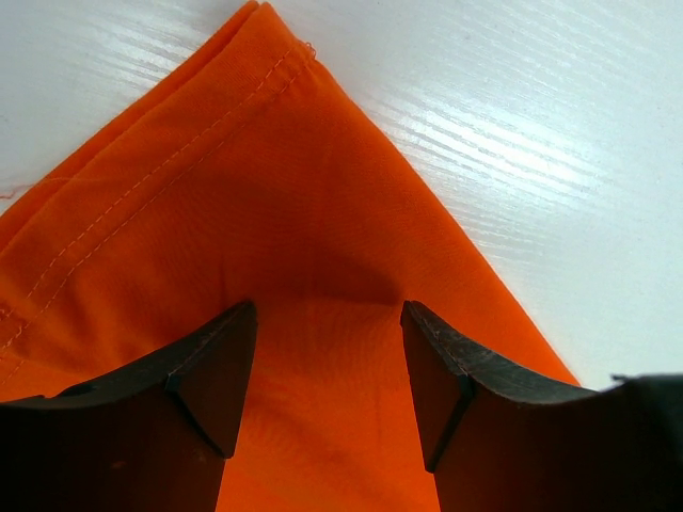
distance camera to point [171, 106] = 0.12 m
point [531, 278] depth (from camera) = 0.16 m
camera-to-point [196, 138] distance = 0.12 m
point [656, 140] camera range = 0.15 m
